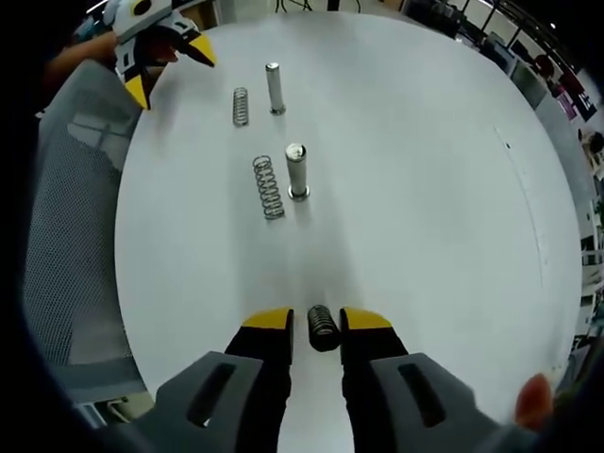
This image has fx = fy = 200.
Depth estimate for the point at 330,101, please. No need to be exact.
~19cm
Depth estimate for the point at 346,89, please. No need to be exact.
~19cm
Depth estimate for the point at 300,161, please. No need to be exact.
~11cm
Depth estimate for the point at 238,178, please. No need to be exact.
~16cm
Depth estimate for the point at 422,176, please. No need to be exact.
~17cm
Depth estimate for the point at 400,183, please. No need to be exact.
~16cm
